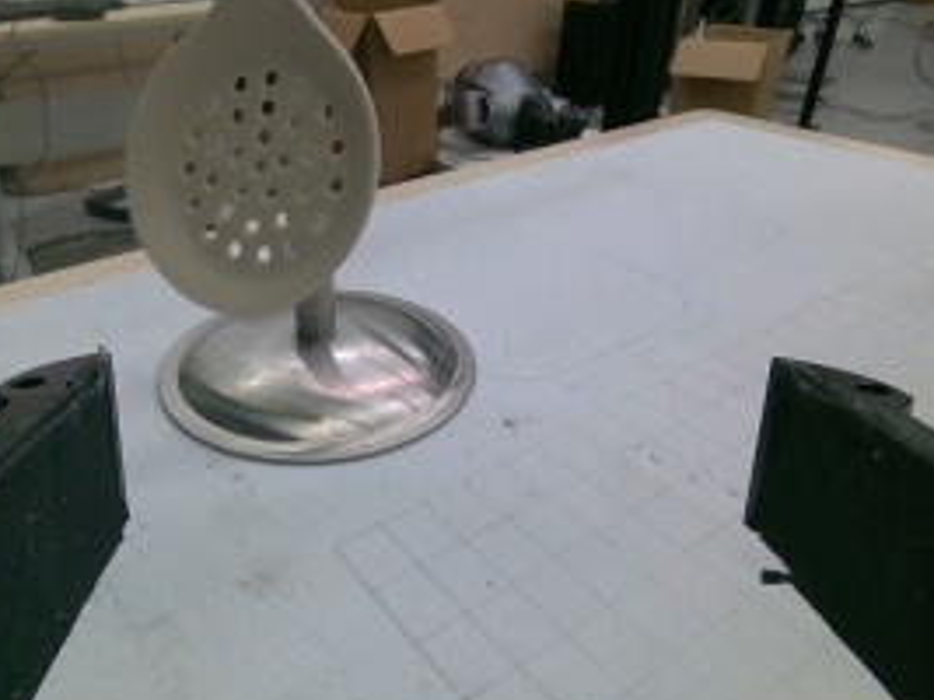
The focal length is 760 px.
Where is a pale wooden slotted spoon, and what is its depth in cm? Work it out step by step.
Pixel: (253, 141)
Edges: (181, 289), (325, 29)
Apparent size = √((325 - 181)² + (289 - 29)²) = 297 px
Physical size ≈ 10.5 cm
Distance = focal length × physical size / apparent size = 760 × 10.5 / 297 = 26.9 cm
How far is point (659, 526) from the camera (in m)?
0.271
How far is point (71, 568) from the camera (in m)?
0.079
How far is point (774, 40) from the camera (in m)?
2.596
